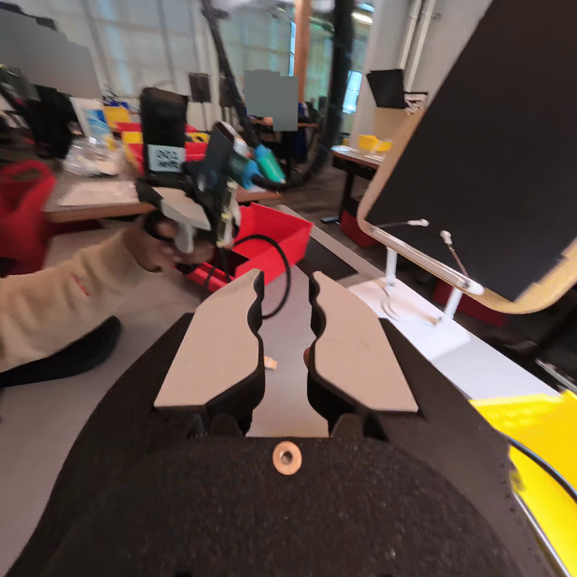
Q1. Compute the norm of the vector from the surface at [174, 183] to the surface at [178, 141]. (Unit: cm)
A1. 6.1 centimetres

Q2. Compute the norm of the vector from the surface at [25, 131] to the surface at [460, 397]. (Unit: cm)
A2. 584.5 centimetres

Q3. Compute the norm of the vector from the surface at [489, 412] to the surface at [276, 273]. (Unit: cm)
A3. 44.2 centimetres

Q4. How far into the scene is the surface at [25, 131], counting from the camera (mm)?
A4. 3624 millimetres

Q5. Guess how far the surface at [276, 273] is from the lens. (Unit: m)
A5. 0.588 metres

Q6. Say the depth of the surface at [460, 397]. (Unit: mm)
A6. 66 millimetres

